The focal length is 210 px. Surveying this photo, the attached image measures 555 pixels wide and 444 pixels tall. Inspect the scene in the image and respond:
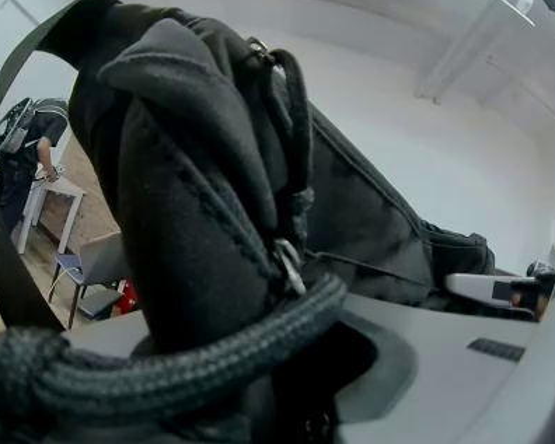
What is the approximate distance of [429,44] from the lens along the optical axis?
3.898 feet

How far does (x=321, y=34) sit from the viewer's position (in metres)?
1.488

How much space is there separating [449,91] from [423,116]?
339 mm

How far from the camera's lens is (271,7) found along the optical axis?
4.322 feet

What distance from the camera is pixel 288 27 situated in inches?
58.93

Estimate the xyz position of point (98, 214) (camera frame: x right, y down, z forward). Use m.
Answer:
(-1.706, -0.005, 1.650)

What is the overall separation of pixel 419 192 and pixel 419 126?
57.6cm

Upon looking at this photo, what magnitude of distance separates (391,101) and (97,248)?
2.371 meters

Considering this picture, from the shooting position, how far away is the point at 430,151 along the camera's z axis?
1.485 m

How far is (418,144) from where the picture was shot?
1.492 m

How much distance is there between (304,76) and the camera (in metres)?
1.543

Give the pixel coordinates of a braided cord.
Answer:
[96,367]

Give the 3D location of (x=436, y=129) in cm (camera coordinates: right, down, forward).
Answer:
(139.9, -74.2, 148.8)

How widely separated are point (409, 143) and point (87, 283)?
2441mm

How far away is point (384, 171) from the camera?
149.7 centimetres
